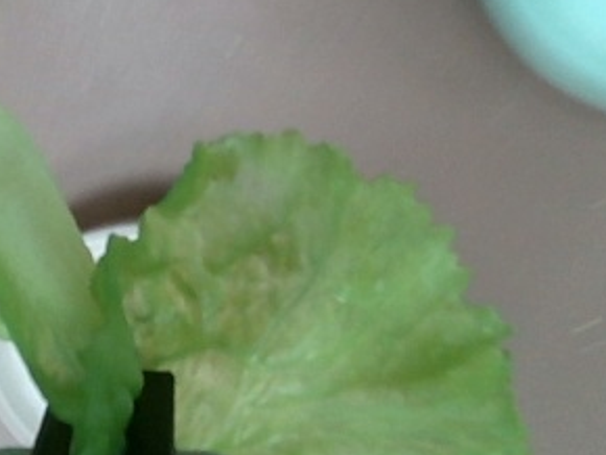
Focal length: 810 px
> Estimate the camera's range to the spot at pixel <331, 224>.
[A] 167 mm
[B] 257 mm
A
> Estimate the camera's range to the spot at pixel <251, 21>.
[A] 73 mm
[B] 320 mm
[C] 196 mm
[D] 120 mm
B
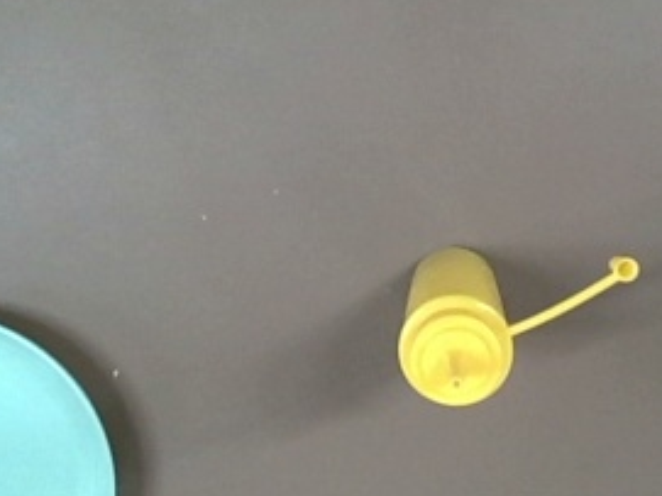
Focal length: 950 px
> Estimate the camera's range to the spot at pixel <40, 382>.
[A] 551 mm
[B] 347 mm
A
> Estimate the camera's range to the spot at pixel <465, 35>.
[A] 506 mm
[B] 261 mm
[C] 982 mm
[D] 134 mm
A
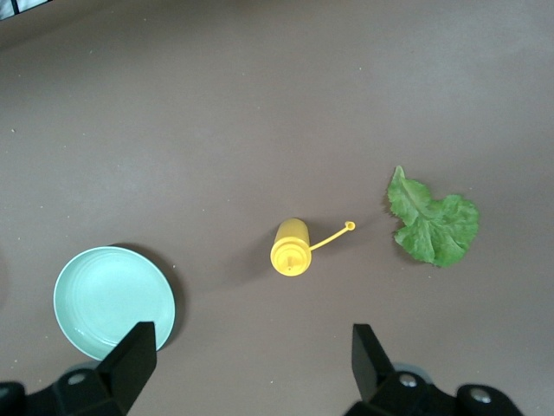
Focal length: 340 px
> Estimate the camera's range to the spot at pixel <305, 284>.
[A] 128 mm
[B] 539 mm
[C] 262 mm
[D] 1106 mm
B
> Estimate the camera's range to the spot at pixel <9, 115>.
[A] 523 mm
[B] 328 mm
A
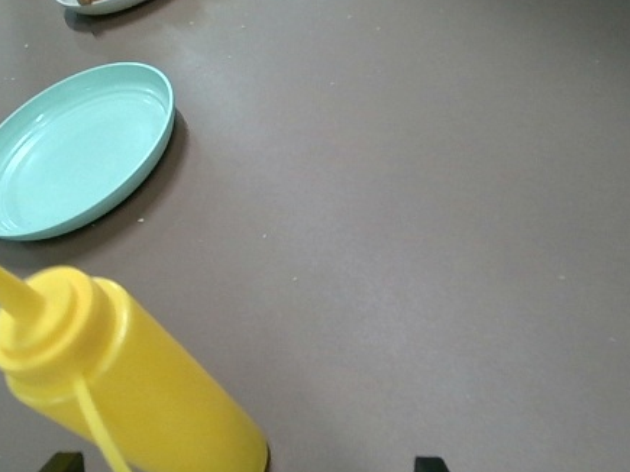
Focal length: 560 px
> Estimate the camera's range to the spot at pixel <343, 76>.
[A] 192 mm
[B] 451 mm
[C] 294 mm
B
> Estimate the camera's range to the spot at pixel <315, 437>.
[A] 275 mm
[B] 128 mm
[C] 188 mm
[D] 404 mm
A
